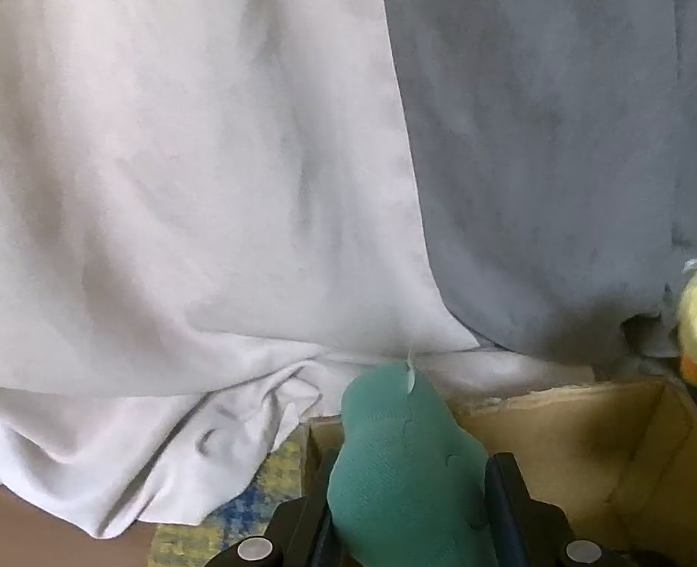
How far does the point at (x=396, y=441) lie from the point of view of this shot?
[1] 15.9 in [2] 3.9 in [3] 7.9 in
[2] 3.9 in
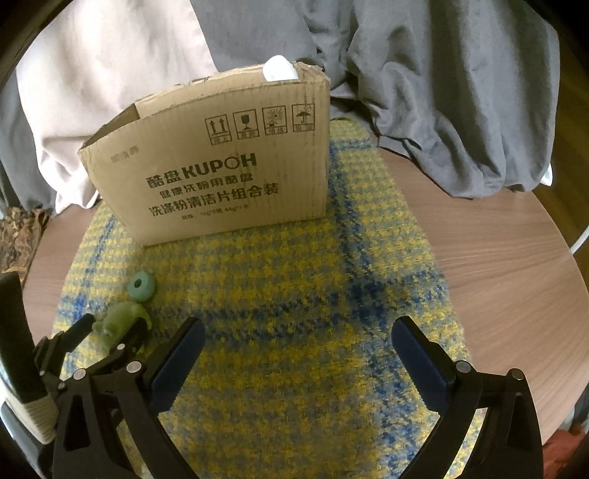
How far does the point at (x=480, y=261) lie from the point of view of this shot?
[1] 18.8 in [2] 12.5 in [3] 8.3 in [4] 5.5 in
[3] 8.3 in
